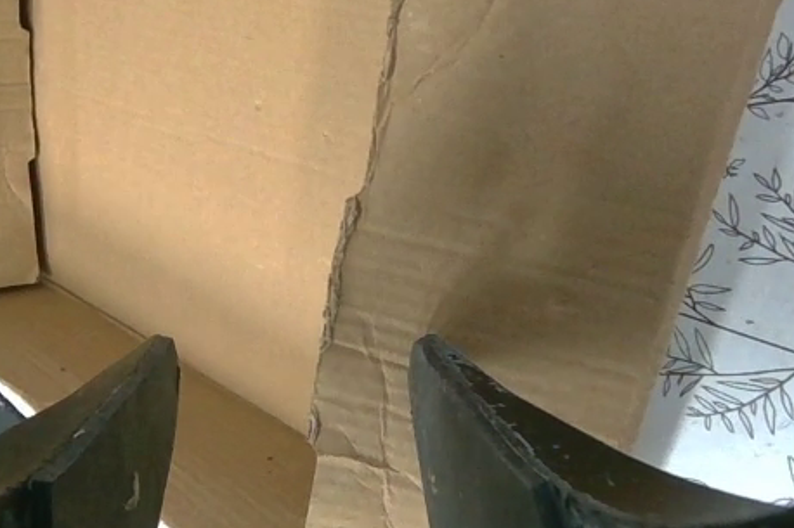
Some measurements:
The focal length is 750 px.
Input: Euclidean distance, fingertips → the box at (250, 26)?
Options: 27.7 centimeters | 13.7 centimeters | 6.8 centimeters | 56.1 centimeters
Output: 13.7 centimeters
